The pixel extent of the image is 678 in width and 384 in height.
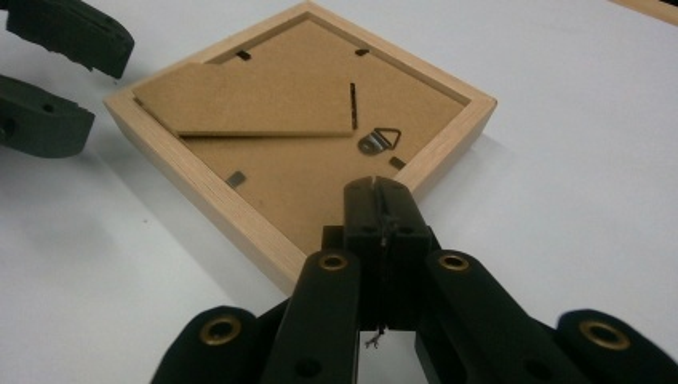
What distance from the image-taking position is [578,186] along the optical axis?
0.538 feet

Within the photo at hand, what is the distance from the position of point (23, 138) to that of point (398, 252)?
12.0cm

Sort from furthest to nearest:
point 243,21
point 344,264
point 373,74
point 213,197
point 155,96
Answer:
point 243,21
point 373,74
point 155,96
point 213,197
point 344,264

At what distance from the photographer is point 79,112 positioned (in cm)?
11.1

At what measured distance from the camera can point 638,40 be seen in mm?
242

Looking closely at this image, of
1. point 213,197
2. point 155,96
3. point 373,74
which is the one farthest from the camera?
point 373,74

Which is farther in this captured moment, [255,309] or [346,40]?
[346,40]

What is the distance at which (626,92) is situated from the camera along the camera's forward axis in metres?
0.208

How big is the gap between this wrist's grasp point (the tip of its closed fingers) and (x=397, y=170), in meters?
0.027

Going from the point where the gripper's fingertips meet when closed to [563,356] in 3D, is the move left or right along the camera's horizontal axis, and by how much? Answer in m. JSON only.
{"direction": "right", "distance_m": 0.022}

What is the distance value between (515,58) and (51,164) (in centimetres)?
26.4

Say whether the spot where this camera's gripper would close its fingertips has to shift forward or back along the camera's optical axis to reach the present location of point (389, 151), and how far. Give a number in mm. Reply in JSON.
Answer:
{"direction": "forward", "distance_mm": 23}

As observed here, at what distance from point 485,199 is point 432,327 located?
102mm

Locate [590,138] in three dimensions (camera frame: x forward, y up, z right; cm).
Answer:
(18.3, 2.9, 13.5)

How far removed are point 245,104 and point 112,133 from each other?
0.080 m

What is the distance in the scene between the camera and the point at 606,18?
10.19 inches

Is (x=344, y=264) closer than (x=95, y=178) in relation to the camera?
Yes

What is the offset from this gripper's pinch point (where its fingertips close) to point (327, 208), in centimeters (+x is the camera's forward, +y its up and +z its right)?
(0.7, 0.3, -1.3)

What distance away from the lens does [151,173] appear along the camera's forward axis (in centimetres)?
15.6

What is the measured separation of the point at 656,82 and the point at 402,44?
0.523ft

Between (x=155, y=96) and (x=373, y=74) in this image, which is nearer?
(x=155, y=96)

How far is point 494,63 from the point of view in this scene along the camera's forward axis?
218 millimetres

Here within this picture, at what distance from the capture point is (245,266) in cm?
13.4

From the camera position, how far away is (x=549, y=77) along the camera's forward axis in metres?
0.213

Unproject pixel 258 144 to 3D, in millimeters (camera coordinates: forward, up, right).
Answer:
(133, 18, -30)

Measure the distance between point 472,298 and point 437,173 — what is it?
82 millimetres

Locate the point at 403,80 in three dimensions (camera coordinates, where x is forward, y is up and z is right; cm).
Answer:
(16.0, 5.2, 3.1)
